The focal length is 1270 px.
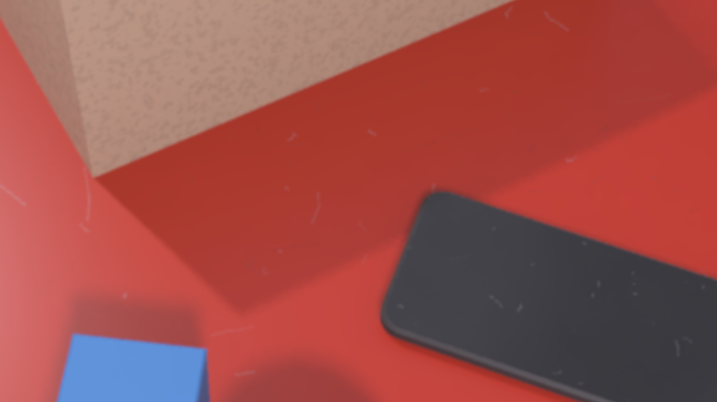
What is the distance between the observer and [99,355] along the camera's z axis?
0.473 metres

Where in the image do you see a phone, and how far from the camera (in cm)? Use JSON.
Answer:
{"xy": [582, 319], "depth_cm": 54.5}

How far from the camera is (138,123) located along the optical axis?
56.6cm

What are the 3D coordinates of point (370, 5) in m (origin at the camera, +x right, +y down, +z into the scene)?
(0.006, -0.091, 0.592)

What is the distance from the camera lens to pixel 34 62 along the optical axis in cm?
59.1

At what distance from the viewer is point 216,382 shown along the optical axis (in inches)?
20.70

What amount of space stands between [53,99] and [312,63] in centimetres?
12.2

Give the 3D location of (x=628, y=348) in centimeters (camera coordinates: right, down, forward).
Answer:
(11.3, 6.2, 53.9)

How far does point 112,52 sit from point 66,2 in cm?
4.0

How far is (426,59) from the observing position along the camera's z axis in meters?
0.631

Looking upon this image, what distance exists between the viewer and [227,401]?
0.521 metres

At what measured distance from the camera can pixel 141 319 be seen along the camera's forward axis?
0.540 metres

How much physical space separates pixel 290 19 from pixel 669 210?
0.194 m

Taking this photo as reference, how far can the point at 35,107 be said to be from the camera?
0.598 m
